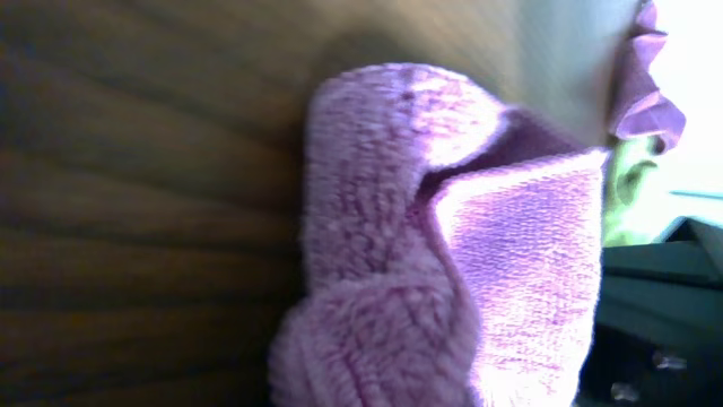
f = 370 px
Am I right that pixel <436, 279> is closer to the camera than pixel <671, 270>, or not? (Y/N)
Y

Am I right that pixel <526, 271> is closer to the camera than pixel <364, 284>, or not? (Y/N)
N

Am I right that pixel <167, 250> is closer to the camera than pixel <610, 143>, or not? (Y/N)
Y

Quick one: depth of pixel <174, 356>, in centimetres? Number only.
6.7

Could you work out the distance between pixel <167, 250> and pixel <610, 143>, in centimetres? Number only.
46.7

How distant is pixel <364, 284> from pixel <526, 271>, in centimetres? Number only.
4.7

